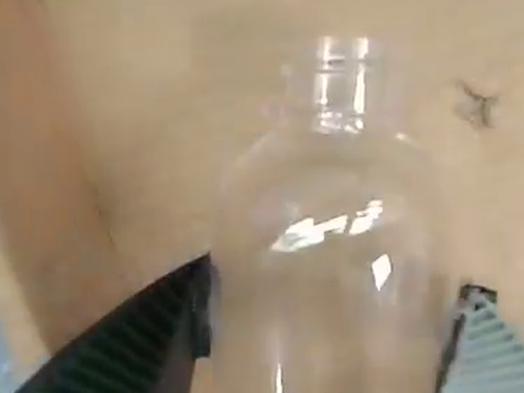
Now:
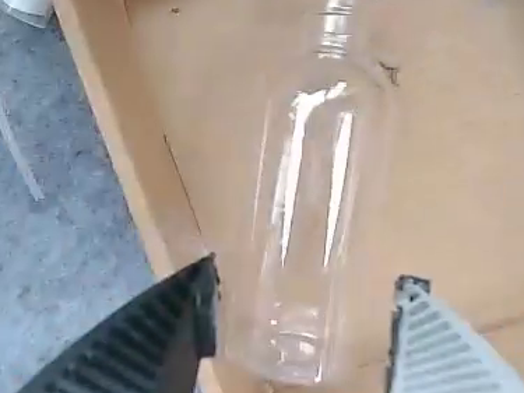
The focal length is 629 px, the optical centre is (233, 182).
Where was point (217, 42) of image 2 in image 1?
[188, 33]
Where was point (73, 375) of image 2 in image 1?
on the gripper
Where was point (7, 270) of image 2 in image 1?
out of view
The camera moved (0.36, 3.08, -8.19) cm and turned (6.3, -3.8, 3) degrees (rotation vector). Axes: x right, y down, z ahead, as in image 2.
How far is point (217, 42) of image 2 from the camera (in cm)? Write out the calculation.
Same point in image 1: (188, 33)
Lens distortion: small
Without the rotation = (188, 33) rotated by (-6.3, 3.8, -3) degrees = (225, 106)
Disparity in y = 106 - 42 = 64 px
Pixels from centre = 106 - 182 = -76 px
Depth = (focal length * move down - pixels from centre * move ahead) / disparity = (629 * 3.08 - (-76) * (-8.19)) / 64 = (1937.32 - 622.44) / 64 = 1314.88 / 64 = 20.5 cm
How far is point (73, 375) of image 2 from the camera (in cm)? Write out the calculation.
Same point in image 1: it moves with the camera, so can't triangulate
Estimated depth ≈ 9.3 cm
